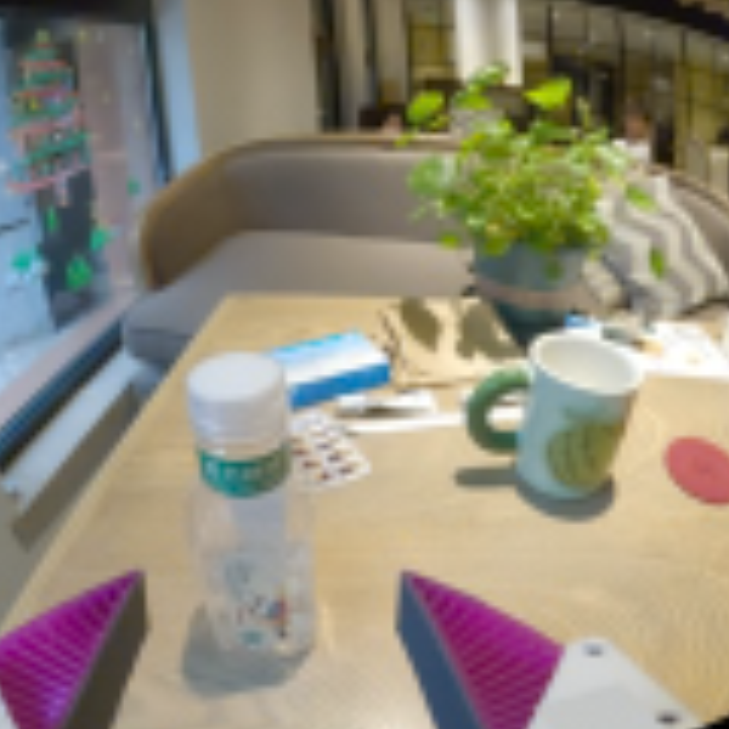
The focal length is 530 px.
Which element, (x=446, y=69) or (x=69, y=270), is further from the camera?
(x=446, y=69)

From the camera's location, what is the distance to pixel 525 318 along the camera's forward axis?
57.3cm

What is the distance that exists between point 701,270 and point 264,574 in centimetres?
145.8

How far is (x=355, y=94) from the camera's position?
14.618 feet

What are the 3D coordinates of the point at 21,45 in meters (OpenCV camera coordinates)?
(-0.757, -0.770, 0.875)

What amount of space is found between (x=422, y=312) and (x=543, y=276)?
13.8cm

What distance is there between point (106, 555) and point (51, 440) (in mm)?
888

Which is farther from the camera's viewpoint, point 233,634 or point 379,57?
point 379,57

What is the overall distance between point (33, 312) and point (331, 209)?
85.5cm

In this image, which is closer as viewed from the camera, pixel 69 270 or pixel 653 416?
pixel 653 416

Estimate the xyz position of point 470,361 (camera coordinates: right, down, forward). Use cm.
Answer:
(10.8, -0.4, 52.8)

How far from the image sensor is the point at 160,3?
139.0cm

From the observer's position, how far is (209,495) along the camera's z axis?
217mm

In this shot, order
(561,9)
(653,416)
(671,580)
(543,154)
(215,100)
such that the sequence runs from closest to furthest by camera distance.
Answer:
(671,580) → (653,416) → (543,154) → (215,100) → (561,9)

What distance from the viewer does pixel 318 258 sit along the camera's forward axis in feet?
4.385

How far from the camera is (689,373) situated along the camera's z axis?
538 millimetres

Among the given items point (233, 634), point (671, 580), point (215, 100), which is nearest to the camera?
point (233, 634)

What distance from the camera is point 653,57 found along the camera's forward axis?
4.782 metres

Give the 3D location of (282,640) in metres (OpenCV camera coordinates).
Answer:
(-0.038, 0.143, 0.247)

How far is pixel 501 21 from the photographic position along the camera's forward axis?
426.9 centimetres

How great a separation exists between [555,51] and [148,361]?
6.058 m

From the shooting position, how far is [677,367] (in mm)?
549

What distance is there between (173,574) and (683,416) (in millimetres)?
480
